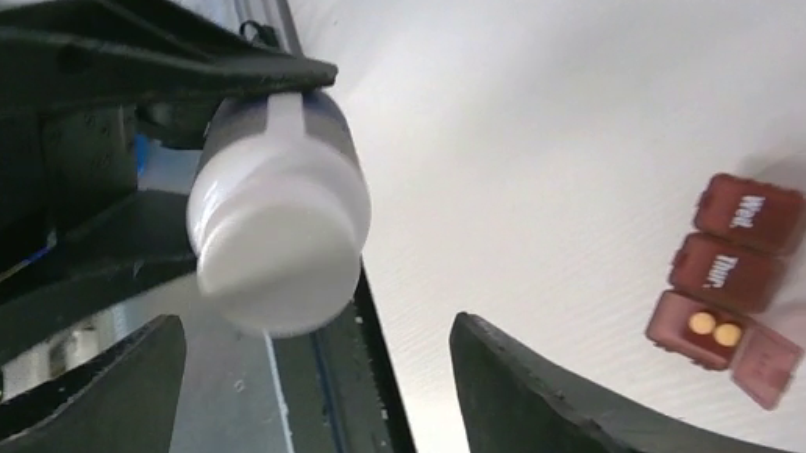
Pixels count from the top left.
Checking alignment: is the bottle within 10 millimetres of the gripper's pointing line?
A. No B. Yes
A. No
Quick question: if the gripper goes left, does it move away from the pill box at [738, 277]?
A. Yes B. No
A. Yes
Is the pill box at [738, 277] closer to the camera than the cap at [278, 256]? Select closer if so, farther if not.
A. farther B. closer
A. farther
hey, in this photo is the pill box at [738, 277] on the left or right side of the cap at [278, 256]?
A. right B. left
A. right
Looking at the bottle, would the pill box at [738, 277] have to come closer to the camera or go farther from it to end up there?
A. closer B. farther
A. closer
